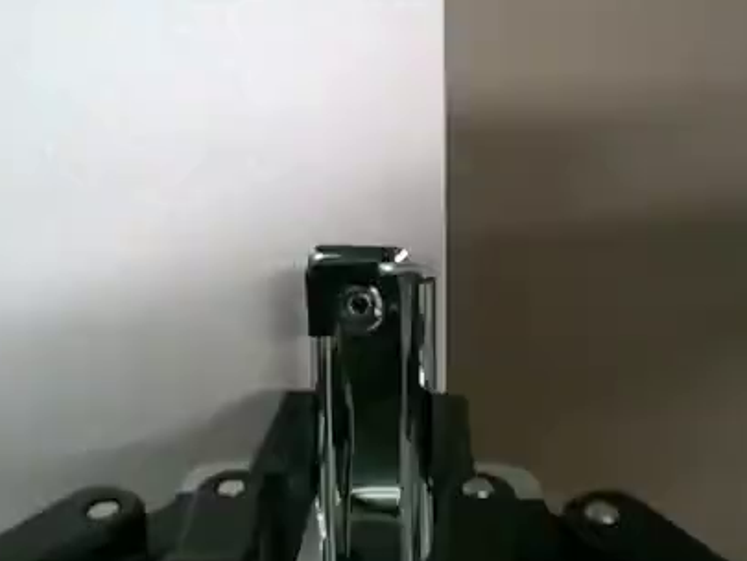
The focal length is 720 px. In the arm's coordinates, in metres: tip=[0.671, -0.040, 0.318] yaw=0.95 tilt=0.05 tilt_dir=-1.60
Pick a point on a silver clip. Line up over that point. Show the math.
Silver clip: pixel (373, 456)
Going straight down, the gripper lands at: (376, 430)
Offset right in the image ≈ 0.001 m
Offset up in the image ≈ 0.001 m
Image right, in the arm's axes = (cos(yaw), sin(yaw)) = (cos(0.95), sin(0.95)) = (0.582, 0.813)
Image up, in the arm's axes = (-sin(yaw), cos(yaw)) = (-0.813, 0.582)
Move = offset right * image right + offset up * image up = 0.001 * (0.582, 0.813) + 0.001 * (-0.813, 0.582) = (0.000, 0.001) m
Target = tip + move = (0.671, -0.040) + (0.000, 0.001) = (0.671, -0.039) m
Length of the move = sqrt(0.000^2 + 0.001^2) = 0.001 m
Lined up already (within 0.02 m)? 0.001 < 0.02, so yes
